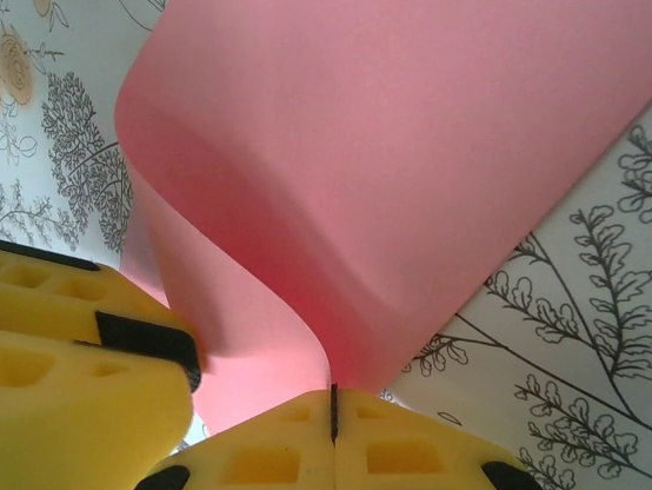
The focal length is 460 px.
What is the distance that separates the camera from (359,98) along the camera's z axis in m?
0.08

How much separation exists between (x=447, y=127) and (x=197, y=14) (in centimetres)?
6.6

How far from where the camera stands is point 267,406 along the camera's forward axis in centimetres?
10.9

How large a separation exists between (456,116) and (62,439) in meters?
0.08

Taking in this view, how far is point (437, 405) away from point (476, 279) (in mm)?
30

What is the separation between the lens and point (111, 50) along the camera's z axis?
0.13 metres

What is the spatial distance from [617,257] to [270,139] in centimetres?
6.6

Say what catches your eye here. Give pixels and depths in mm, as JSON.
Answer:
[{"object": "sheet", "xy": [419, 131], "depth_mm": 77}]

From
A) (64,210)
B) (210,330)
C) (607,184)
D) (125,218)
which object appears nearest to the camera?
(607,184)

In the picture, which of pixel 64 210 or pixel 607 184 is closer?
pixel 607 184

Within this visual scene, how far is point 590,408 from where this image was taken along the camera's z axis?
0.07m

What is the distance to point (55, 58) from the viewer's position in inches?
6.06

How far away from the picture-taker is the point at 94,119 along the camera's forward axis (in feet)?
0.49

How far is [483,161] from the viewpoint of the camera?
7.2 centimetres

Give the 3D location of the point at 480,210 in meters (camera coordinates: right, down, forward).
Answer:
(0.025, -0.006, 0.074)

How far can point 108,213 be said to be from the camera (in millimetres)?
161

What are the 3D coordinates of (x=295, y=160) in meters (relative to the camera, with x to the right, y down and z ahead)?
(-0.006, -0.017, 0.094)

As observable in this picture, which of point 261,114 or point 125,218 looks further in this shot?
point 125,218
